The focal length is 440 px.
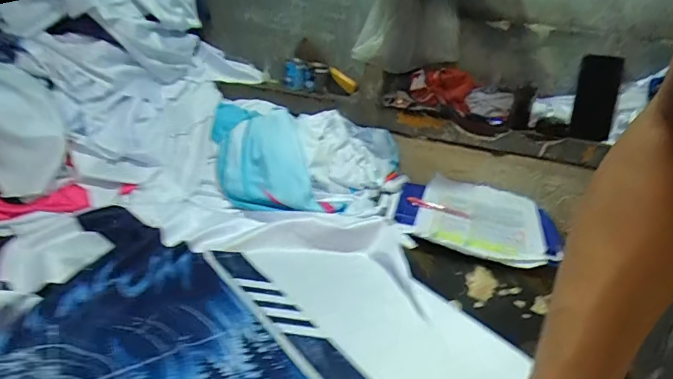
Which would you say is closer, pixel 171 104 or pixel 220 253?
pixel 220 253

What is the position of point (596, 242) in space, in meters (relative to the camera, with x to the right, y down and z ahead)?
(0.181, 0.037, 0.309)

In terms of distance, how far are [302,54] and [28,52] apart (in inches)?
21.71

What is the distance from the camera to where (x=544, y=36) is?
0.893 meters

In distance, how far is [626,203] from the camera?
1.004 ft

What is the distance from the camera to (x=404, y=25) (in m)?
0.864

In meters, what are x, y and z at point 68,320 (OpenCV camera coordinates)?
(-0.285, 0.140, 0.471)

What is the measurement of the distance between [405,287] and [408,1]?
0.544 metres

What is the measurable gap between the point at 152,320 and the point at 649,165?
1.658ft

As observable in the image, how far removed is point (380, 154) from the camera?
0.960 metres

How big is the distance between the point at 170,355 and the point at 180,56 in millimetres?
617

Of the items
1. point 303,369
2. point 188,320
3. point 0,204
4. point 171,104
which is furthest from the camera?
point 171,104

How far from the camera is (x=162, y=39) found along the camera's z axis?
2.731 feet

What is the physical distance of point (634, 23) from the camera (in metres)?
0.854

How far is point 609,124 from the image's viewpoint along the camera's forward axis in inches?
34.66

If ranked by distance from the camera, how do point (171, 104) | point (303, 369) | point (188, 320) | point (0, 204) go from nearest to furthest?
point (303, 369), point (188, 320), point (0, 204), point (171, 104)

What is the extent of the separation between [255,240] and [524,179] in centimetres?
58.0

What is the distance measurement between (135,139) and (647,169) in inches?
30.77

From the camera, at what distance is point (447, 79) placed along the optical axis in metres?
0.957

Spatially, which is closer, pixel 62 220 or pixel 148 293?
pixel 148 293

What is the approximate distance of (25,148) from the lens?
2.209 feet

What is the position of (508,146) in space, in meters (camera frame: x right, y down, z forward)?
(0.352, -0.089, 0.908)

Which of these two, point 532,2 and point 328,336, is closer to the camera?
point 328,336
